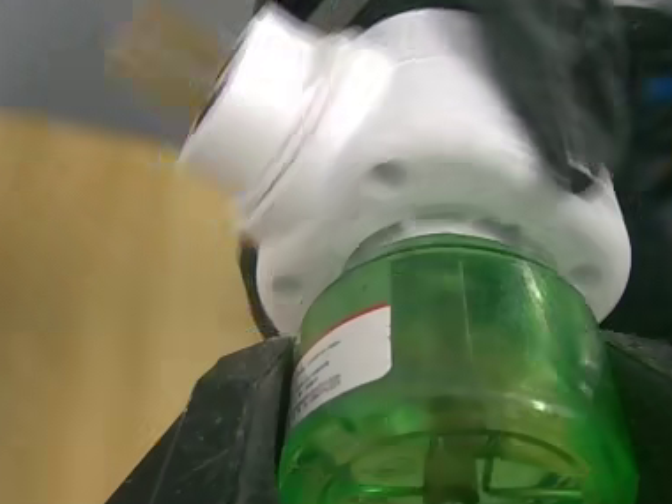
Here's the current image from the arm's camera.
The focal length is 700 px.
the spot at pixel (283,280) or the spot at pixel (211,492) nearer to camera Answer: the spot at pixel (211,492)
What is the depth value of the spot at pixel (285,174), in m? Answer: 0.097 metres
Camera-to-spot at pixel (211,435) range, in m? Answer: 0.070 metres
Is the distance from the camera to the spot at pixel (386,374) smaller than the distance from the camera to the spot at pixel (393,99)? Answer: yes
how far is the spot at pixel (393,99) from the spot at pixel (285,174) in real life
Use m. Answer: 0.018 metres
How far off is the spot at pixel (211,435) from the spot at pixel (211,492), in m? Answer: 0.008 metres
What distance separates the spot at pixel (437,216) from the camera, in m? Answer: 0.095 metres
